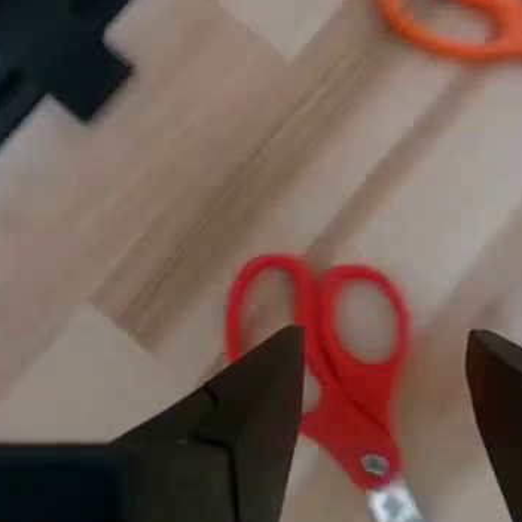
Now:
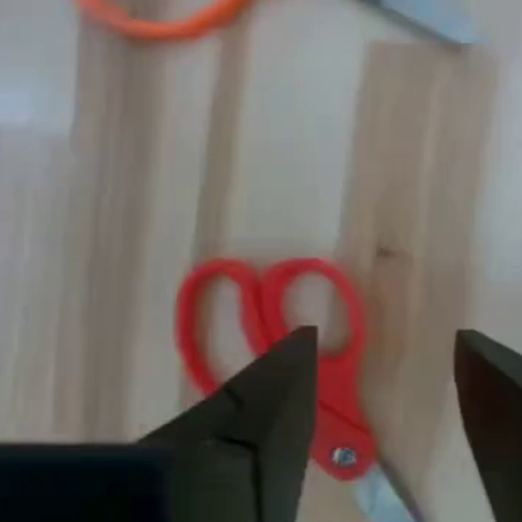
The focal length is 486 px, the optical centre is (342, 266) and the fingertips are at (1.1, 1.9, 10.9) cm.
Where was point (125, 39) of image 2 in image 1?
[384, 23]
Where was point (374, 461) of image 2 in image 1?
[398, 471]
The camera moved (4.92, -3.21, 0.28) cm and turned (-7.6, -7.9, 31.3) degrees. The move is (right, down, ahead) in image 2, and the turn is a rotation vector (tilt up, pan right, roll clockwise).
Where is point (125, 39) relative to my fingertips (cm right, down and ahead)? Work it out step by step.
Match in image 1: (384, 23)
Lens distortion: small
Corrected for the turn = (384, 23) rotated by (7.6, 7.9, -31.3) degrees = (292, -65)
Shift in x = 292 - 125 = 167 px
Pixels from centre = 292 - 342 = -50 px
Depth = (focal length * move right - pixels from centre * move ahead) / shift = (486 * 4.92 - (-50) * 0.28) / 167 = (2391.12 - (-14)) / 167 = 2405.12 / 167 = 14.4 cm
Right of the camera = (x - centre x) * depth / focal length = (125 - 342) * 14.4 / 486 = -6.4 cm
Down from the camera = (y - centre y) * depth / focal length = (39 - 266) * 14.4 / 486 = -6.7 cm
Offset = (right, down, depth) - fingertips = (-6.4, -6.7, 14.4) - (1.1, 1.9, 10.9) = (-7.5, -8.6, 3.5) cm
Would the fingertips close on that exact spot? no
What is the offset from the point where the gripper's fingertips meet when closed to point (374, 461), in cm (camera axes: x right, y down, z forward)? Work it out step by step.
Match in image 1: (398, 471)
Lens distortion: small
Corrected for the turn = (398, 471) rotated by (7.6, 7.9, -31.3) degrees = (543, 332)
Shift in x = 543 - 374 = 169 px
Pixels from centre = 543 - 342 = 201 px
Depth = (focal length * move right - pixels from centre * move ahead) / shift = (486 * 4.92 - 201 * 0.28) / 169 = (2391.12 - 56.28) / 169 = 2334.84 / 169 = 13.8 cm
Right of the camera = (x - centre x) * depth / focal length = (374 - 342) * 13.8 / 486 = 0.9 cm
Down from the camera = (y - centre y) * depth / focal length = (461 - 266) * 13.8 / 486 = 5.5 cm
Offset = (right, down, depth) - fingertips = (0.9, 5.5, 13.8) - (1.1, 1.9, 10.9) = (-0.2, 3.6, 2.9) cm
Would the fingertips close on that exact spot? no
